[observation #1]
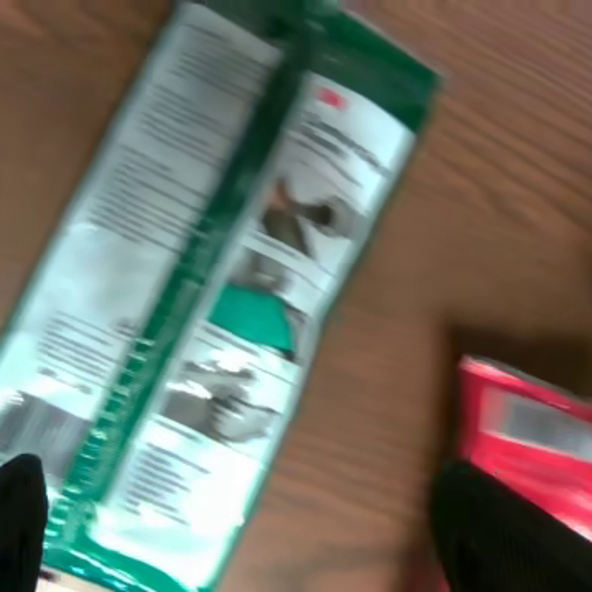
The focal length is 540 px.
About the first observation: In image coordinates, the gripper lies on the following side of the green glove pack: right.
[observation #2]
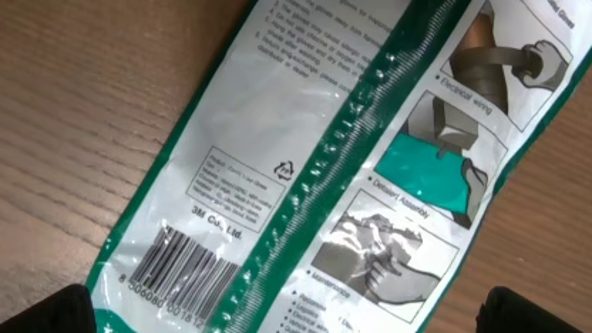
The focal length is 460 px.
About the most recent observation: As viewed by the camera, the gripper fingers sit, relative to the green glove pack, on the left.
